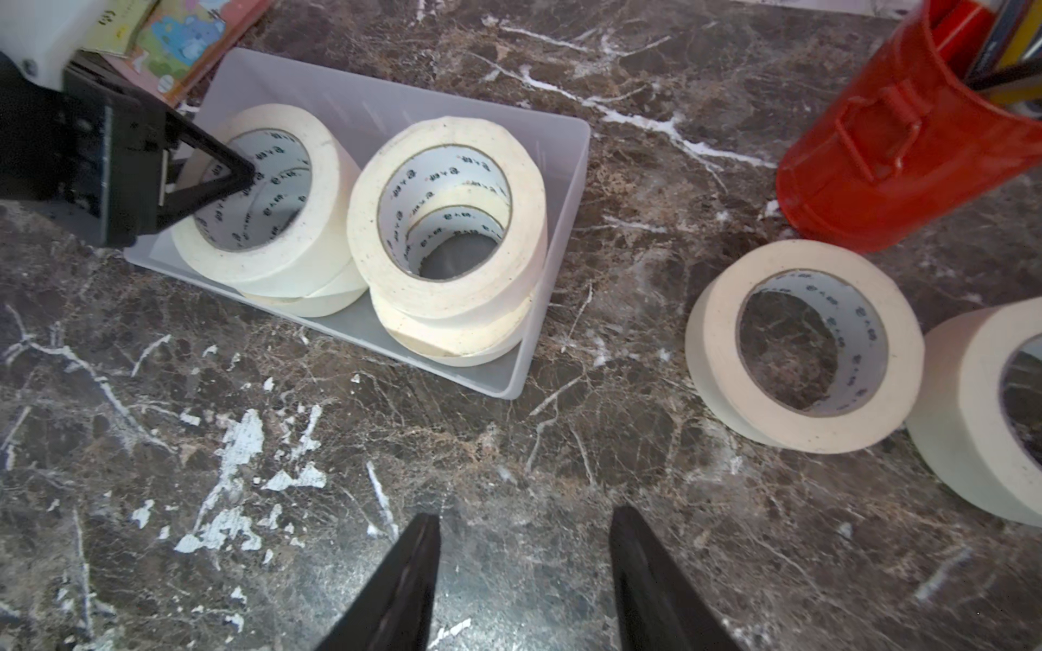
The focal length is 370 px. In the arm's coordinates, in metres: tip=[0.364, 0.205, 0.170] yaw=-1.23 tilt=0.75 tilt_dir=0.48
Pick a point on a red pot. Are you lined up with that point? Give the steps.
Red pot: pixel (902, 140)
Where the gripper would land if lowered vertically: (546, 476)
Gap right in the image: about 0.178 m
Gap up in the image: about 0.153 m
Image right, in the arm's axes = (cos(yaw), sin(yaw)) = (cos(-1.23), sin(-1.23)) = (0.334, -0.942)
Image up, in the arm's axes = (-sin(yaw), cos(yaw)) = (0.942, 0.334)
Move = gap right * image right + gap up * image up = 0.178 * (0.334, -0.942) + 0.153 * (0.942, 0.334) = (0.204, -0.117) m
Goal = tip + move = (0.364, 0.205) + (0.204, -0.117) = (0.568, 0.088) m
Distance to move = sqrt(0.204^2 + (-0.117)^2) = 0.235 m
Lined up (within 0.02 m)? 0.235 >= 0.02, so no
